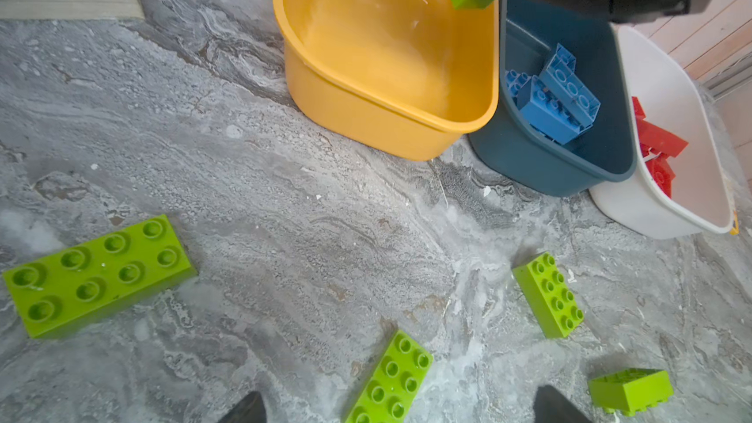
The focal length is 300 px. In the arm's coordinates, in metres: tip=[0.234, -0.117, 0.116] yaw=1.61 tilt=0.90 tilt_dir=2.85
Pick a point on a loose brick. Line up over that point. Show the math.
Loose brick: pixel (388, 390)
Where the gripper would land: (332, 384)
Gap right in the image ≈ 0.033 m
Gap up in the image ≈ -0.004 m
Image right, in the arm's axes = (cos(yaw), sin(yaw)) = (cos(1.61), sin(1.61)) = (-0.039, 0.999)
Image up, in the arm's axes = (-sin(yaw), cos(yaw)) = (-0.999, -0.039)
Move = gap right * image right + gap up * image up = 0.033 * (-0.039, 0.999) + (-0.004) * (-0.999, -0.039) = (0.003, 0.033) m
New position = tip + move = (0.234, -0.117) + (0.003, 0.033) = (0.237, -0.084) m
Length of the move = sqrt(0.003^2 + 0.033^2) = 0.033 m
Already lined up (within 0.02 m)? 0.033 >= 0.02, so no
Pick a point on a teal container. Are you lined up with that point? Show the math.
Teal container: pixel (536, 164)
Where the gripper would land: (332, 384)
Gap right in the image ≈ 0.157 m
Gap up in the image ≈ 0.161 m
Image right, in the arm's axes = (cos(yaw), sin(yaw)) = (cos(1.61), sin(1.61)) = (-0.039, 0.999)
Image up, in the arm's axes = (-sin(yaw), cos(yaw)) = (-0.999, -0.039)
Move = gap right * image right + gap up * image up = 0.157 * (-0.039, 0.999) + 0.161 * (-0.999, -0.039) = (-0.167, 0.151) m
New position = tip + move = (0.234, -0.117) + (-0.167, 0.151) = (0.067, 0.034) m
Length of the move = sqrt((-0.167)^2 + 0.151^2) = 0.225 m
Lined up (within 0.02 m)? 0.225 >= 0.02, so no
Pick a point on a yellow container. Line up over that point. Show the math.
Yellow container: pixel (385, 142)
Where the gripper would land: (332, 384)
Gap right in the image ≈ 0.022 m
Gap up in the image ≈ 0.157 m
Image right, in the arm's axes = (cos(yaw), sin(yaw)) = (cos(1.61), sin(1.61)) = (-0.039, 0.999)
Image up, in the arm's axes = (-sin(yaw), cos(yaw)) = (-0.999, -0.039)
Move = gap right * image right + gap up * image up = 0.022 * (-0.039, 0.999) + 0.157 * (-0.999, -0.039) = (-0.158, 0.016) m
New position = tip + move = (0.234, -0.117) + (-0.158, 0.016) = (0.076, -0.101) m
Length of the move = sqrt((-0.158)^2 + 0.016^2) = 0.159 m
Already lined up (within 0.02 m)? 0.159 >= 0.02, so no
